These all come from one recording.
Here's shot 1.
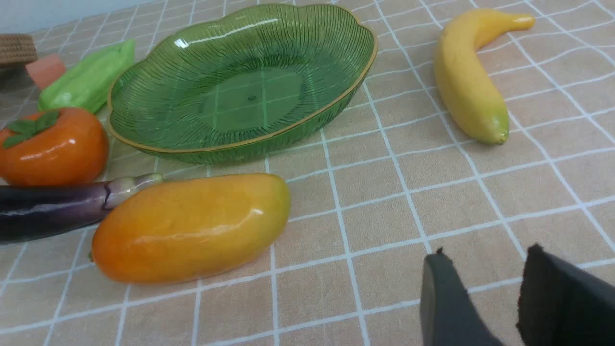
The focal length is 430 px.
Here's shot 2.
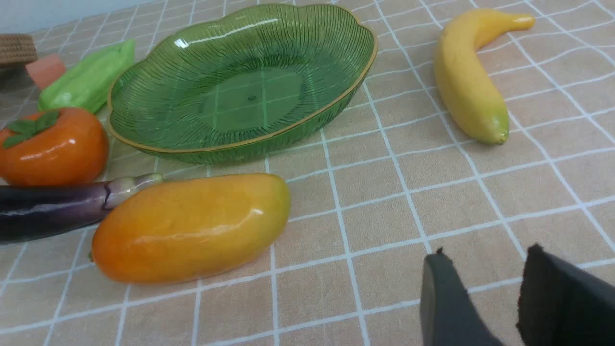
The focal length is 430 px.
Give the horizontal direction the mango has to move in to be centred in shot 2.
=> right
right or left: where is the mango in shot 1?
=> left
